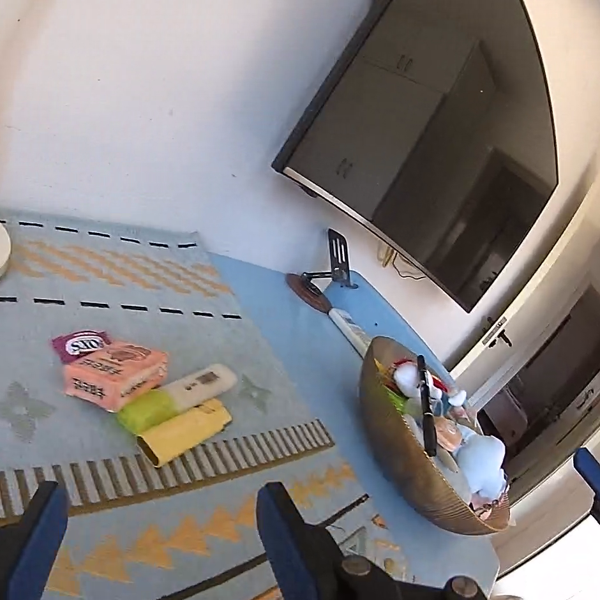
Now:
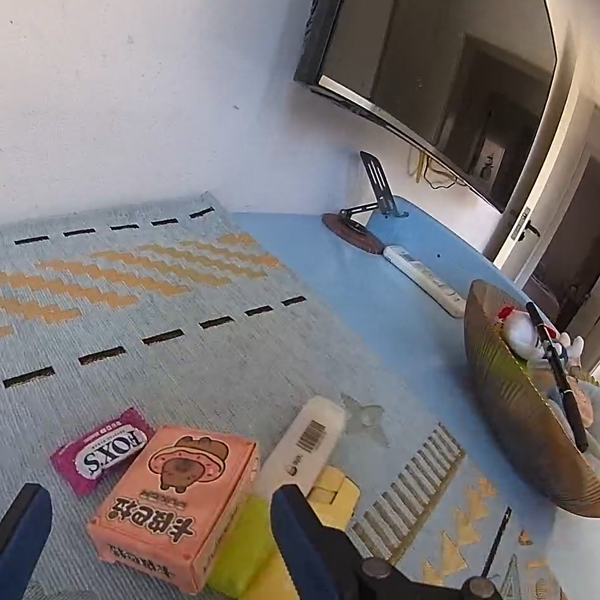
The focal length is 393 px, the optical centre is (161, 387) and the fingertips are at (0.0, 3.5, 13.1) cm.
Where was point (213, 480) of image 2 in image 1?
[138, 360]
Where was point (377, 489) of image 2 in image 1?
[248, 430]
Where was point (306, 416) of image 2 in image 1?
[208, 369]
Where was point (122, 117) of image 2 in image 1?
[150, 165]
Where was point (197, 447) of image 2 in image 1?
[134, 349]
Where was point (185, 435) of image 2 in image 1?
[129, 344]
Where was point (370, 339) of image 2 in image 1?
[284, 356]
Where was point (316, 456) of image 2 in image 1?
[207, 388]
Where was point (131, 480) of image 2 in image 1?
[94, 355]
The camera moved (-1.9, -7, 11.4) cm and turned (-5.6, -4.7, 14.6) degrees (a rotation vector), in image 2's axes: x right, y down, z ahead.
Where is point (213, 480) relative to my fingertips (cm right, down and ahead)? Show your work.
Same point in image 1: (138, 360)
Lens distortion: small
Without the rotation = (138, 360) rotated by (5.6, 4.7, -14.6) degrees = (159, 324)
Shift in y = 324 - 480 = -156 px
Pixels from centre = 324 - 387 = -63 px
Depth = (focal length * move down - pixels from centre * move ahead) / shift = (393 * (-7) - (-63) * 11.4) / (-156) = (-2751 - (-718.2)) / (-156) = -2032.8 / (-156) = 13.0 cm
Right of the camera = (x - centre x) * depth / focal length = (213 - 161) * 13.0 / 393 = 1.7 cm
Down from the camera = (y - centre y) * depth / focal length = (480 - 387) * 13.0 / 393 = 3.1 cm
From the fingertips = (right, down, depth) - fingertips = (1.7, 3.1, 13.0) - (0.0, 3.5, 13.1) = (1.7, -0.4, -0.1) cm
Would closing now pinch that exact spot? yes
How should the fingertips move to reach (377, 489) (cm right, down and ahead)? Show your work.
Same point in image 1: (248, 430)
Lens distortion: too large to triangulate
Depth: about 17.8 cm
Right of the camera: about 11.3 cm
Down from the camera: about 5.3 cm
From the fingertips = (right, down, depth) - fingertips = (11.3, 5.3, 17.8) - (0.0, 3.5, 13.1) = (11.3, 1.8, 4.7) cm
Would closing now pinch that exact spot? no
